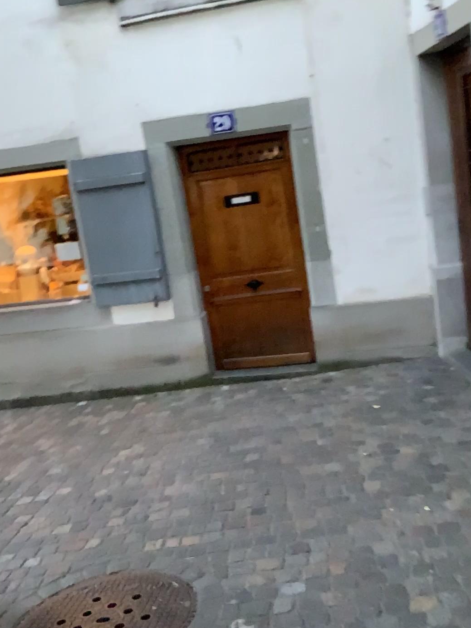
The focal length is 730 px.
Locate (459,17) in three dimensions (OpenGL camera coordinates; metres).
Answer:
(1.29, 1.71, -4.07)

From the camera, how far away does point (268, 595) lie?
279cm

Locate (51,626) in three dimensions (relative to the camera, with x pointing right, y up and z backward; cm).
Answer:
(-71, -119, -289)

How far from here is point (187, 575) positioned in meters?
3.08

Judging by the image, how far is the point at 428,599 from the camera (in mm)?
2565

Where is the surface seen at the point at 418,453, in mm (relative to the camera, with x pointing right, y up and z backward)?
(973, -736, -3877)

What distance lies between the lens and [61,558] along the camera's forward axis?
3.45 m

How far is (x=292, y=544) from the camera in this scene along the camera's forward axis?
10.3ft

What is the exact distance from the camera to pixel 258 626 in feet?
8.58

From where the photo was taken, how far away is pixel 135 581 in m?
3.11

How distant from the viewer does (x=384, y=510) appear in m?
3.29

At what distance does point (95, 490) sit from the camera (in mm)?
4216
